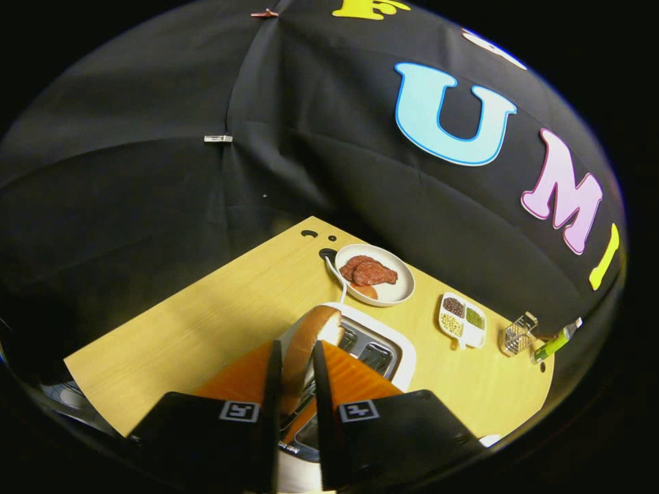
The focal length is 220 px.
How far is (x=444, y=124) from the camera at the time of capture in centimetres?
41.9

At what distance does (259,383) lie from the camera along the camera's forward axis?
0.268ft

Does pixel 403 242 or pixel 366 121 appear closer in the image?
pixel 366 121

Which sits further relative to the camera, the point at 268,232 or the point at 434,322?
the point at 268,232

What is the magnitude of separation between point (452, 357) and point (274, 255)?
0.464 metres

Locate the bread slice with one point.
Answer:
[305,343]

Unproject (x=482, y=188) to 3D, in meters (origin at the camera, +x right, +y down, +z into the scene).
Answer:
(0.393, -0.172, 0.457)

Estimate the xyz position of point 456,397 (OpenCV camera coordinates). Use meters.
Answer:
(0.247, 0.303, 0.265)

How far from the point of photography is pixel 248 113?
0.541 m

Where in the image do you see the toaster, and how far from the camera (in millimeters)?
[384,350], 177 millimeters

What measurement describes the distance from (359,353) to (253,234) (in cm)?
73.4

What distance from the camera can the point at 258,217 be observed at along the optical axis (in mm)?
789

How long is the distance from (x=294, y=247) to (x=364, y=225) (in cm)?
23.9

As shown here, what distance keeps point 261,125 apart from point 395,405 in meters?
0.753

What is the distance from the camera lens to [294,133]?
596mm

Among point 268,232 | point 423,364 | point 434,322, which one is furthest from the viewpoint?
point 268,232

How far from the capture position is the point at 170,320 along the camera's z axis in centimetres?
27.4

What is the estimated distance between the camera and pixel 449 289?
1.814ft

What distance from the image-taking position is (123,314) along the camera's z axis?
1.524 feet
